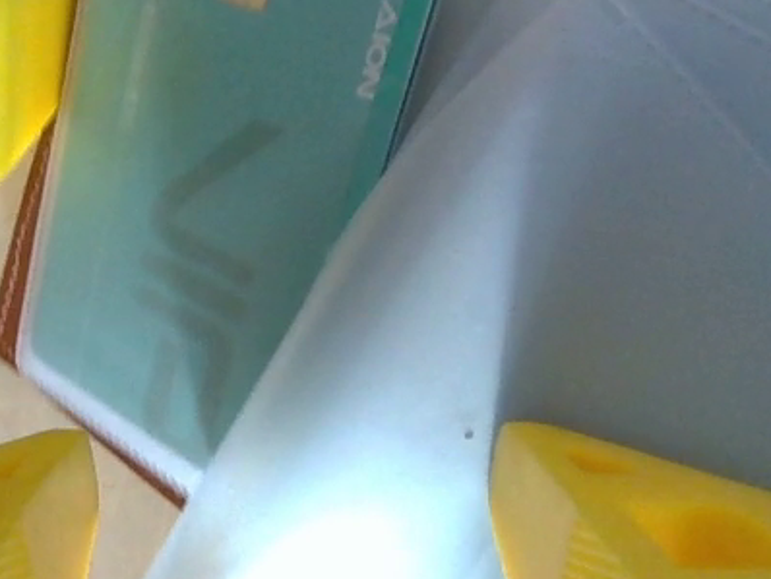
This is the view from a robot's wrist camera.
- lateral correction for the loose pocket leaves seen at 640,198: 40 mm to the right
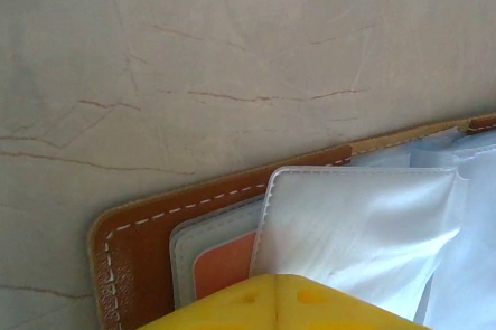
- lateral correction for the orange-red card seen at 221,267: 10 mm to the left
